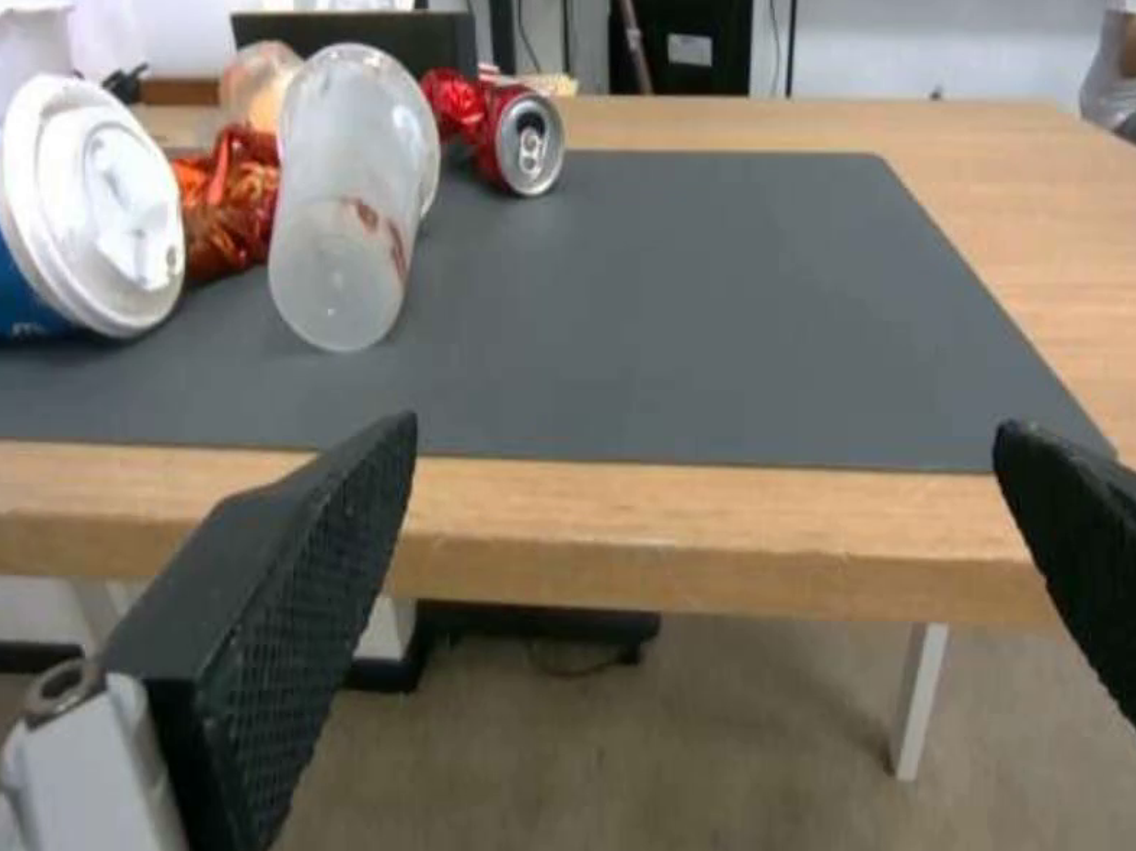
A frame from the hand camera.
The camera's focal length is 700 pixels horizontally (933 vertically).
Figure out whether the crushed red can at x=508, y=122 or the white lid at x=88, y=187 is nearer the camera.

The white lid.

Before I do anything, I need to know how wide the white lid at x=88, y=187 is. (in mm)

Roughly 71 millimeters.

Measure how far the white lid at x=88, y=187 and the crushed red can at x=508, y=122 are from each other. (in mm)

Roughly 245 millimeters.

